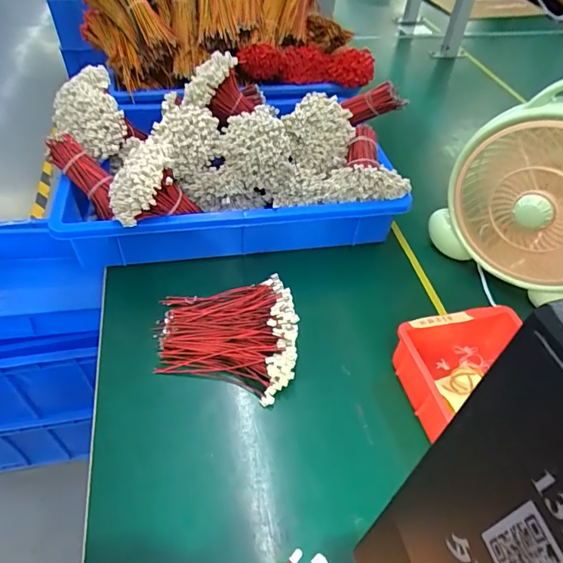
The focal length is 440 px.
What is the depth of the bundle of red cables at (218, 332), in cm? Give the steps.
Endpoints: (156, 336), (297, 336)
Actual span ~ 15.1 cm
Span in pixels = 297 - 156 = 141 px
Distance from the camera = focal length * actual span / span in pixels = 440 * 15.1 / 141 = 47.1 cm
